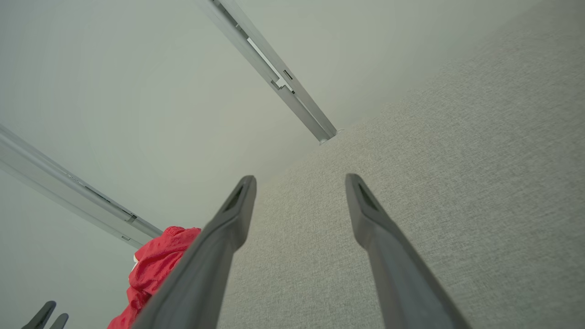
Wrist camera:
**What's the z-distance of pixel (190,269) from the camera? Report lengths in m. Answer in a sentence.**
The camera's distance to pixel (190,269) comes out to 0.064 metres.

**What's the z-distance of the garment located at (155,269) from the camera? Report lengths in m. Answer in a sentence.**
The camera's distance to the garment located at (155,269) comes out to 0.462 metres.

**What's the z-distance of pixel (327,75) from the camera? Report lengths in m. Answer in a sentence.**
The camera's distance to pixel (327,75) comes out to 0.667 metres.

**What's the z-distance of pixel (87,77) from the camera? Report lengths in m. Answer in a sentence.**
The camera's distance to pixel (87,77) comes out to 0.745 metres.

